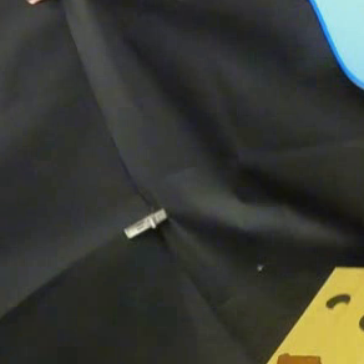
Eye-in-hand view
Along the camera's viewing axis, the surface at column 293, row 105 is 67.0 centimeters out.
Behind the surface at column 302, row 12, at a greater camera distance, sits the surface at column 63, row 262, by 16.4 centimeters.
The surface at column 169, row 150 lies at a distance from the surface at column 293, row 105 of about 30.2 centimeters.
The camera is separated from the surface at column 169, row 150 by 87.6 centimeters.
